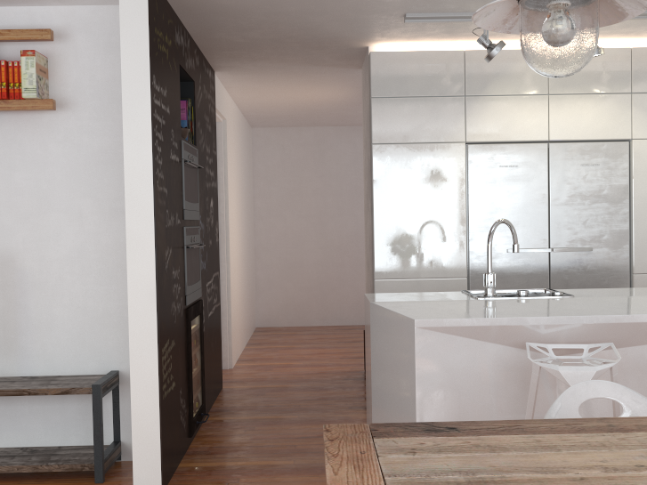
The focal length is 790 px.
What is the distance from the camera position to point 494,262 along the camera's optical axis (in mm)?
5358

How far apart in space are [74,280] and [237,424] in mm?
1480

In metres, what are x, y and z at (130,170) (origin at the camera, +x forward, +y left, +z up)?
(3.80, 0.93, 0.35)

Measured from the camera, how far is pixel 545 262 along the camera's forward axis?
536 centimetres

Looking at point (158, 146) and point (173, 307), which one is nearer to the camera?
point (158, 146)

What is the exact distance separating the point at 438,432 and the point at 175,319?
96.6 inches

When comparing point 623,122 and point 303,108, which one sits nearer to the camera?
point 623,122

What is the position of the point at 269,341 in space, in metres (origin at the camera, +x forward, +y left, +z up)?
(8.75, 0.60, -1.10)

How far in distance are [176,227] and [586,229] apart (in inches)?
110

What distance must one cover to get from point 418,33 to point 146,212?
229 cm

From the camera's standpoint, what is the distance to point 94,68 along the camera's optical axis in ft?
14.2

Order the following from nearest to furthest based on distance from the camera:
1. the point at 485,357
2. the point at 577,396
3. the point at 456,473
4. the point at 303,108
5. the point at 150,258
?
the point at 456,473
the point at 577,396
the point at 485,357
the point at 150,258
the point at 303,108

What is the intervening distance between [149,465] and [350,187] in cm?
645

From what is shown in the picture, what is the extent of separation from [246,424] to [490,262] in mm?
2061

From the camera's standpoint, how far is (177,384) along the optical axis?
429 centimetres

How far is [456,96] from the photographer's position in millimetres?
5340

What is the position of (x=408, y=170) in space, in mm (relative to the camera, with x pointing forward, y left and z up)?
(5326, -576, 486)

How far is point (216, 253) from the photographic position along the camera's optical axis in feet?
20.0

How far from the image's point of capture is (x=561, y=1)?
1.64 m

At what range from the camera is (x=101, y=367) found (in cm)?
437

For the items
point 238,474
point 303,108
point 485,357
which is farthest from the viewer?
point 303,108

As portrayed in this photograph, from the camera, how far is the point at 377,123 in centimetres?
531

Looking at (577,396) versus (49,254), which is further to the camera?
(49,254)
